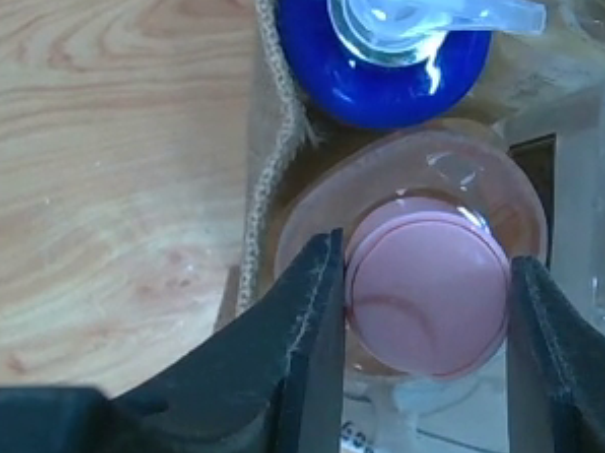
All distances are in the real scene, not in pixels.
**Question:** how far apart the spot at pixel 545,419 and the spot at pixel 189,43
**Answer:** 27.8 cm

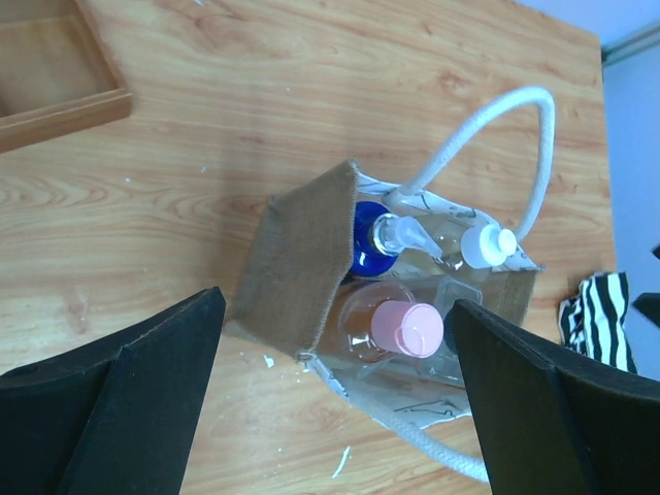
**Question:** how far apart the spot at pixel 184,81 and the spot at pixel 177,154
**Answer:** 6.8 cm

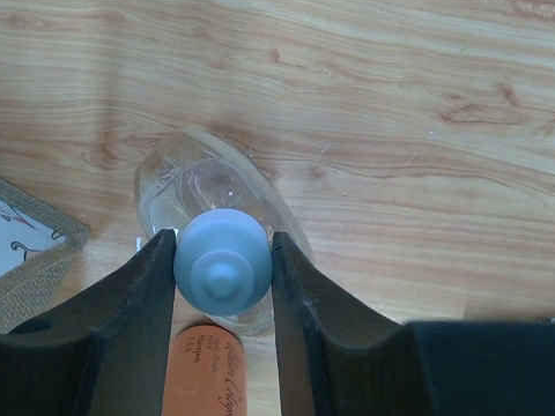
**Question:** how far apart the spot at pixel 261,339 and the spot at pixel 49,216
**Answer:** 17.3 cm

